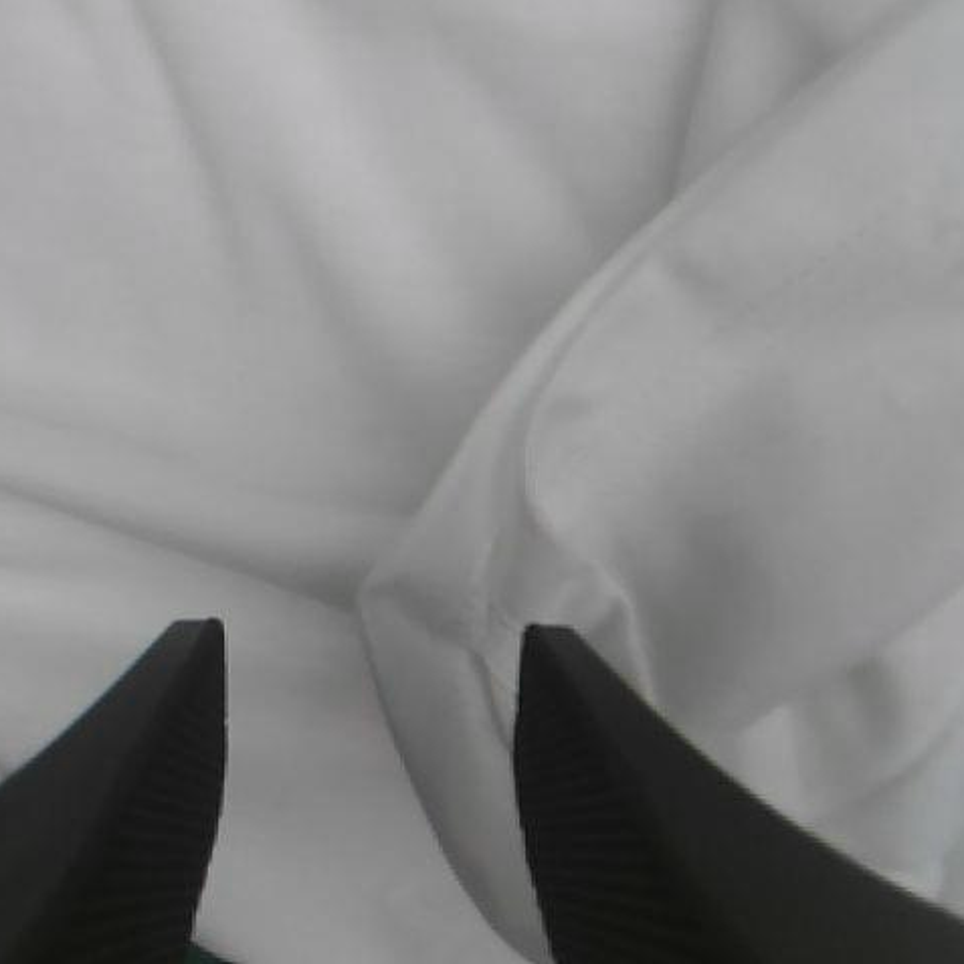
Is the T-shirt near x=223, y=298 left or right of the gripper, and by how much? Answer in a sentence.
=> The left/right displacement of the T-shirt near x=223, y=298 relative to the tool tip is 22 millimeters left.
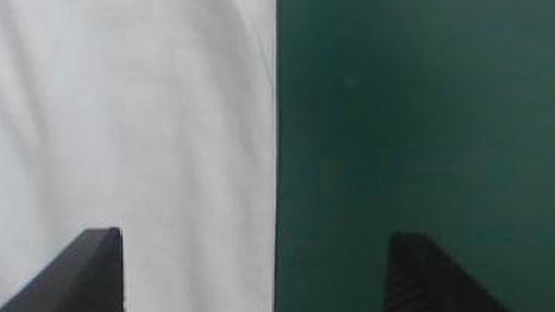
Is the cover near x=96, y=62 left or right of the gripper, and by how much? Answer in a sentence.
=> The left/right displacement of the cover near x=96, y=62 relative to the tool tip is 46 millimeters left.
